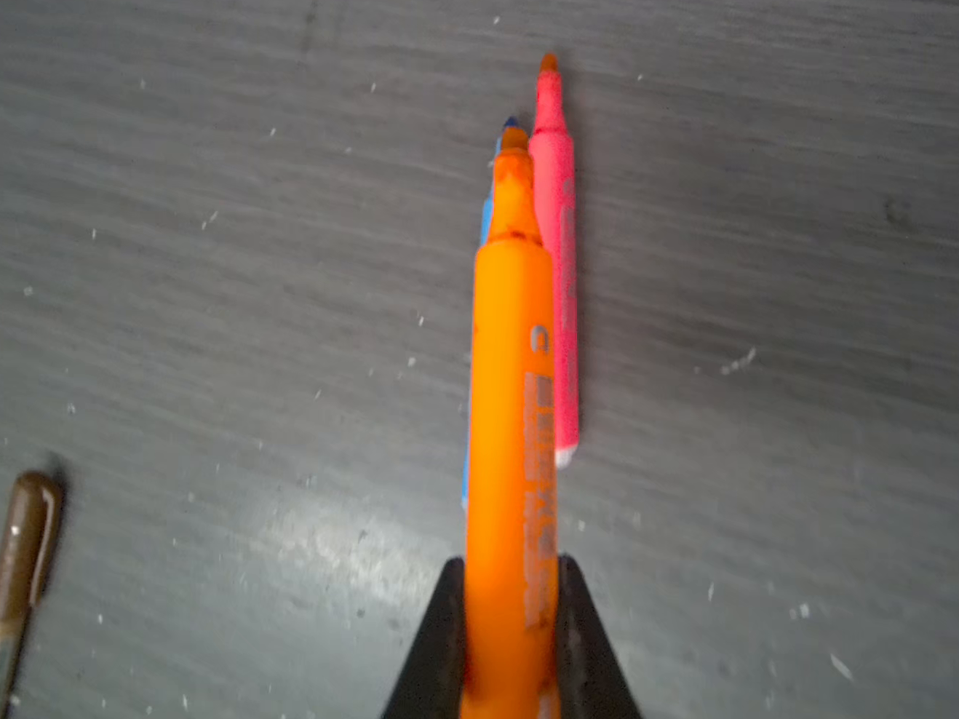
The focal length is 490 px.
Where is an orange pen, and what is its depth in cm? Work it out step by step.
Location: (512, 518)
Edges: (471, 431), (553, 431)
Apparent size = 553 - 471 = 82 px
Real size ≈ 1.4 cm
Distance from the camera = focal length * real size / apparent size = 490 * 1.4 / 82 = 8.4 cm
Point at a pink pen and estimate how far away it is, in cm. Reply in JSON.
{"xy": [551, 145], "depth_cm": 15.6}
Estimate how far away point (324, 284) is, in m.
0.188
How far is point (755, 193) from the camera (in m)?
0.153
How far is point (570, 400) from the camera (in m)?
0.158
